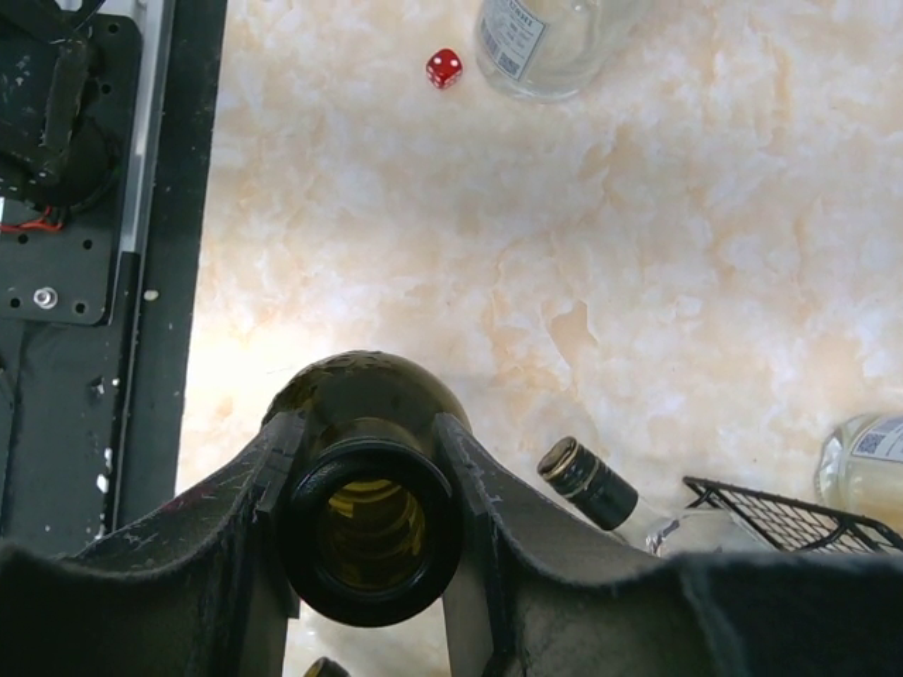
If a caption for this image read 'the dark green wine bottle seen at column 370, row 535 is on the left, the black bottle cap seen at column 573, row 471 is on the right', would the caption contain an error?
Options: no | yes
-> no
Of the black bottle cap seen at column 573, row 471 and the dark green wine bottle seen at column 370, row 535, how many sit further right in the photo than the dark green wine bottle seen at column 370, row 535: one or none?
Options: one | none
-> one
